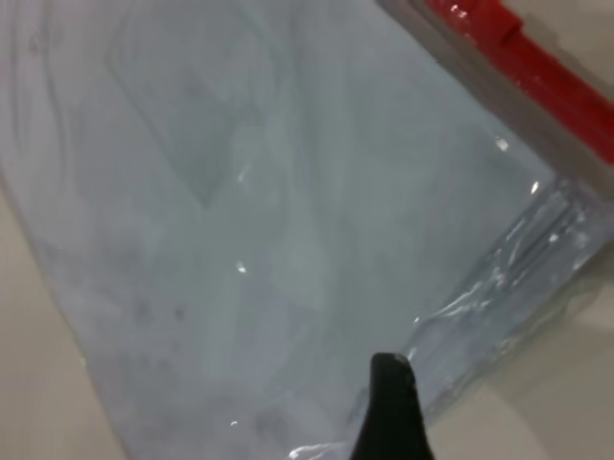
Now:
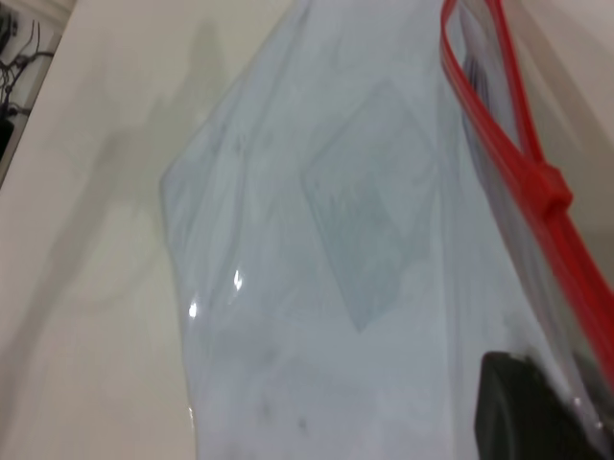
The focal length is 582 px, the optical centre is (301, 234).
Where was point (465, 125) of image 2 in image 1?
out of view
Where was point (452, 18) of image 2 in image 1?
out of view
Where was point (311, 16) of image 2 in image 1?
out of view
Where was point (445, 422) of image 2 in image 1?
[271, 257]
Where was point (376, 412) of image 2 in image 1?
[217, 269]
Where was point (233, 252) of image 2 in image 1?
[53, 168]
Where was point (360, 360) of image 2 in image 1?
[192, 230]
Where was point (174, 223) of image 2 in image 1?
out of view
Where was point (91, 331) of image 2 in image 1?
out of view
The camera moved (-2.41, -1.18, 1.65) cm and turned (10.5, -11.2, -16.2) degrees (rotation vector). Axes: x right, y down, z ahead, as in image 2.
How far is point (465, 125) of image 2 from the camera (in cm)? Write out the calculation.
In image 1: out of view, so can't triangulate
Depth ≈ 21.5 cm
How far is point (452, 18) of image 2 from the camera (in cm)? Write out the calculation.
In image 1: out of view, so can't triangulate
Depth ≈ 23.1 cm
